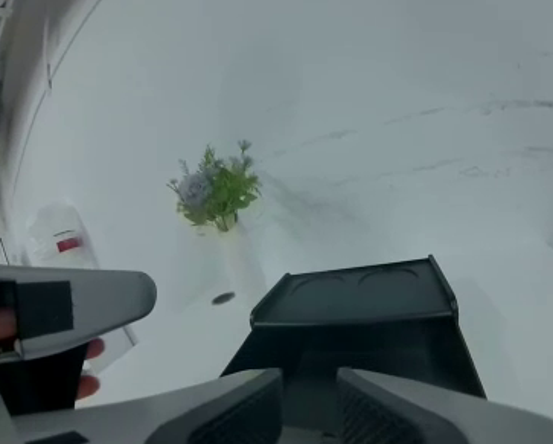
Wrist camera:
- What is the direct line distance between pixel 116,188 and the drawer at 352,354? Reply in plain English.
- My estimate is 97.9 centimetres.
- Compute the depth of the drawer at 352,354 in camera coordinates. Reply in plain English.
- The depth is 23.5 centimetres.
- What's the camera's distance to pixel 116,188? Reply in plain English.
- Maybe 83.5 centimetres.
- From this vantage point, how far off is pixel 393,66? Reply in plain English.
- I'd say 37.8 centimetres.
